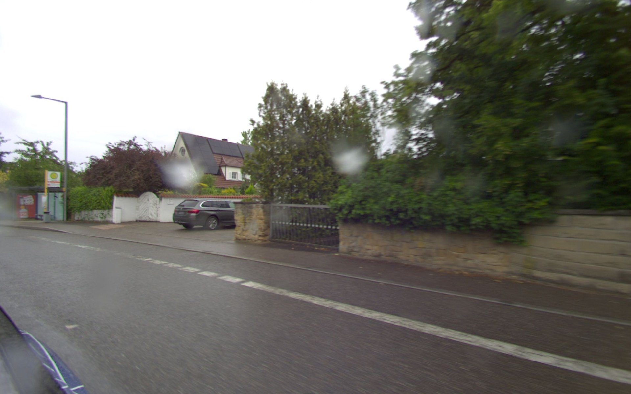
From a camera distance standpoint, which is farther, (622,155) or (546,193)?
(546,193)

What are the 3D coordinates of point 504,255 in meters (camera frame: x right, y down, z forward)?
(3.46, 1.04, 5.85)

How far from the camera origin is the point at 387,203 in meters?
6.83

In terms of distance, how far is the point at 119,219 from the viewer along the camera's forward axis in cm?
1911

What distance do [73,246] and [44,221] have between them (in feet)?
43.9

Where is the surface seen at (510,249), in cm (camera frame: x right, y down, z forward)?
(353, 92, 579)

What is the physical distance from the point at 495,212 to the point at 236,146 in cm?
4486

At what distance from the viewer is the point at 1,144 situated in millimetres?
40887

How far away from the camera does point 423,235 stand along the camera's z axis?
6.85m

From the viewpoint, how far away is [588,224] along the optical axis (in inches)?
189

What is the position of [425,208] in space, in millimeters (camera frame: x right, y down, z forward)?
(2218, 242, 6353)

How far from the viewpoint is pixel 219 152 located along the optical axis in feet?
144

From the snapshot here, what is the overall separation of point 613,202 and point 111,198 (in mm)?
21616

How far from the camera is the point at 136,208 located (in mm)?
20039

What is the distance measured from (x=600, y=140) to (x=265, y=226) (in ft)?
26.5

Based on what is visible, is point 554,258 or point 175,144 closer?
point 554,258

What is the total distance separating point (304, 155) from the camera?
1210cm

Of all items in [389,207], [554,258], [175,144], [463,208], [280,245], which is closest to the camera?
[554,258]

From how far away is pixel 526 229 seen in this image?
17.8 feet

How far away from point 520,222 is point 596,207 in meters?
0.98

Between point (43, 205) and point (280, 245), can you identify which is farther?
point (43, 205)

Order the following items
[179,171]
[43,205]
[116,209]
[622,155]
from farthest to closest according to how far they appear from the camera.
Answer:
[43,205]
[179,171]
[116,209]
[622,155]

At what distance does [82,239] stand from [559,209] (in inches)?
616
